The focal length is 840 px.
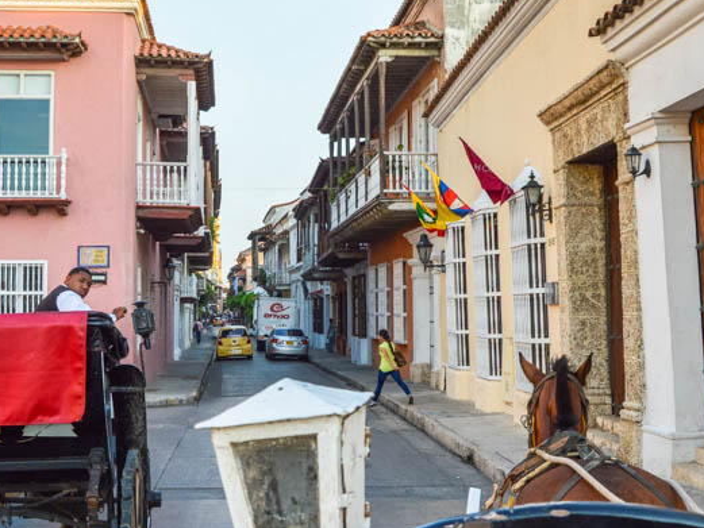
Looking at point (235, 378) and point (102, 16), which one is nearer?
point (102, 16)

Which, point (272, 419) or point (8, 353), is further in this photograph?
point (8, 353)

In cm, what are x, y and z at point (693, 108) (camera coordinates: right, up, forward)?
(283, 128, 685)

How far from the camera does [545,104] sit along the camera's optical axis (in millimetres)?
9838

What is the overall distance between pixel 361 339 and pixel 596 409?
19159 mm

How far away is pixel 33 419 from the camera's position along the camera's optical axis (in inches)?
166

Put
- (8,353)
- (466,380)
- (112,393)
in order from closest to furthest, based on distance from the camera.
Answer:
1. (8,353)
2. (112,393)
3. (466,380)

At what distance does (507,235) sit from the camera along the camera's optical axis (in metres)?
11.6

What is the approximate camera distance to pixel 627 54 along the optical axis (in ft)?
24.1

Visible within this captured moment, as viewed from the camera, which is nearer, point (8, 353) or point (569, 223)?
point (8, 353)

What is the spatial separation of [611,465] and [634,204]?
4.77 m

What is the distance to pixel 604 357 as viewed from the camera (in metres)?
9.10

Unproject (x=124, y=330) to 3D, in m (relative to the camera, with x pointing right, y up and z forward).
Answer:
(-4.47, -1.30, 16.71)

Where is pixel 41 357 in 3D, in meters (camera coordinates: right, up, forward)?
(-1.54, -0.46, 4.21)

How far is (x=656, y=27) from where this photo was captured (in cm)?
681

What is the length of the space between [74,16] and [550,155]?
11.3 meters

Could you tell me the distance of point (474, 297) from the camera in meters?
13.1

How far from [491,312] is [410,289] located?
714cm

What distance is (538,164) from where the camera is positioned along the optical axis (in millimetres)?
10196

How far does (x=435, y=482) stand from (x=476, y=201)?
18.1 ft

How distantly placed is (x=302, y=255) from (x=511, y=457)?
4036cm

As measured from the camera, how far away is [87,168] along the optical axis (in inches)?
665

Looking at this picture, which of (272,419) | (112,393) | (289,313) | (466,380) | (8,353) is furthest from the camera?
(289,313)
